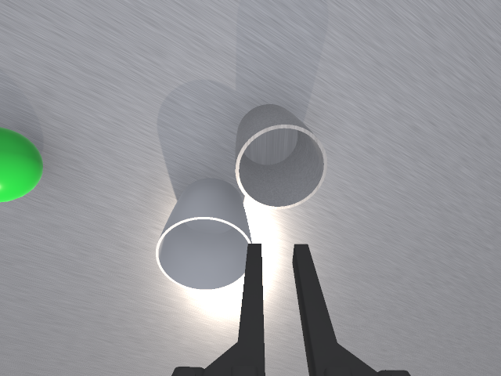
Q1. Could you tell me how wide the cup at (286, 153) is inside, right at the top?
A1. 5 cm

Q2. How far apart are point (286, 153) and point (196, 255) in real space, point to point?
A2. 11 cm

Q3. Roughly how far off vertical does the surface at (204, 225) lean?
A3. 90°

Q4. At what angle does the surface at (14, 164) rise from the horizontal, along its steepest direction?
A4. 63°

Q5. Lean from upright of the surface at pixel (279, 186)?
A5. 1°

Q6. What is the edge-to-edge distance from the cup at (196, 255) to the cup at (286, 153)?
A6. 2 cm

